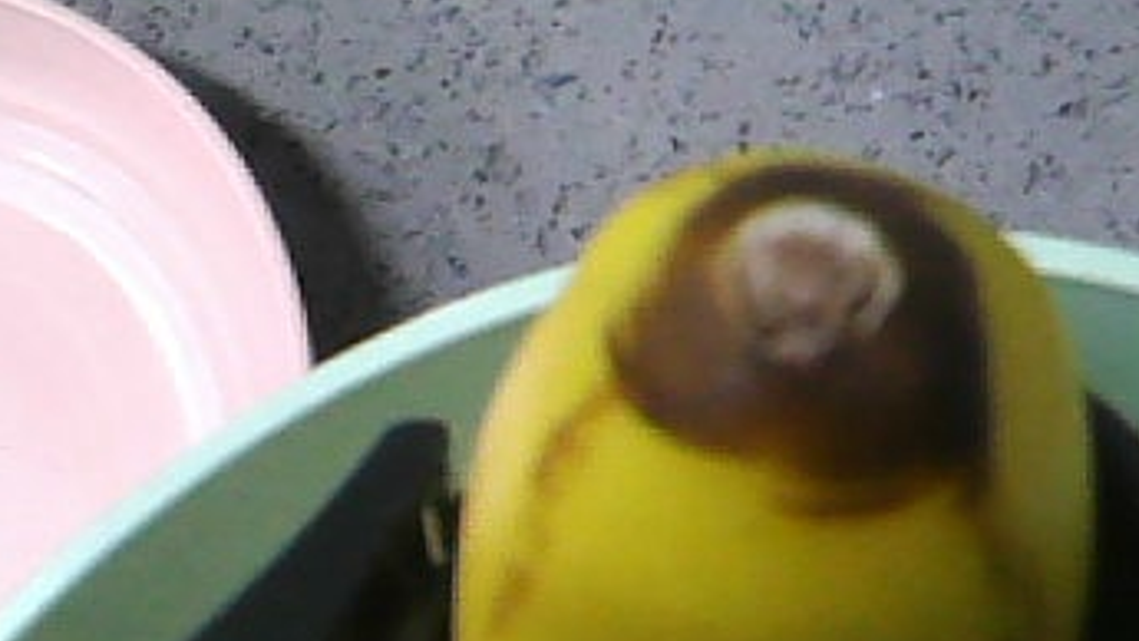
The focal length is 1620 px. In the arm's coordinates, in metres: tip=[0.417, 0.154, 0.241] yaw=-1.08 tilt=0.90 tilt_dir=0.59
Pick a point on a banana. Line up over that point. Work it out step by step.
Banana: at (777, 533)
Where the gripper would land: (760, 537)
Gap right in the picture ≈ 0.006 m
Gap up in the picture ≈ -0.011 m
Picture right, in the arm's axes = (cos(yaw), sin(yaw)) = (cos(-1.08), sin(-1.08)) = (0.471, -0.882)
Picture up, in the arm's axes = (-sin(yaw), cos(yaw)) = (0.882, 0.471)
Move = gap right * picture right + gap up * picture up = 0.006 * (0.471, -0.882) + (-0.011) * (0.882, 0.471) = (-0.007, -0.010) m
New position = tip + move = (0.417, 0.154) + (-0.007, -0.010) = (0.410, 0.144) m
Length of the move = sqrt((-0.007)^2 + (-0.010)^2) = 0.012 m
Lined up before moving (within 0.02 m)? 0.012 < 0.02, so yes
